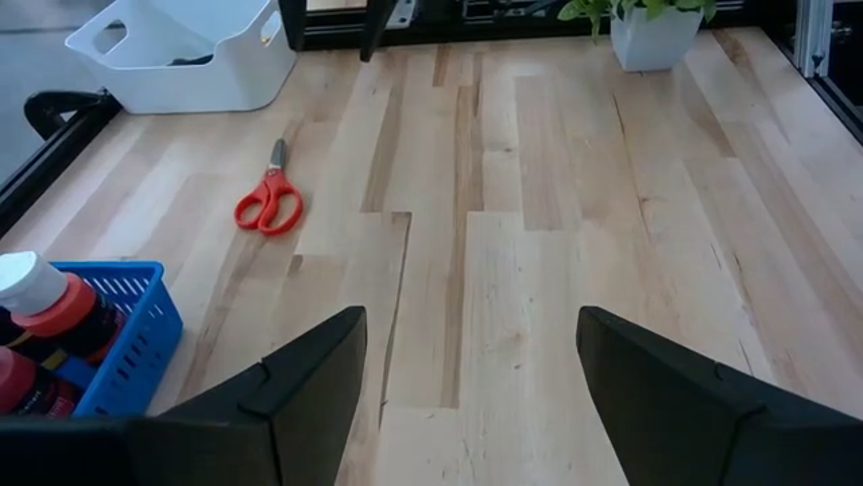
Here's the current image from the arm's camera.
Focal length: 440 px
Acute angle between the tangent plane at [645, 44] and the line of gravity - 15 degrees
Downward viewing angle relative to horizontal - 50 degrees
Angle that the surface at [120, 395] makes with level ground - 78 degrees
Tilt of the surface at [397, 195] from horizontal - 0 degrees
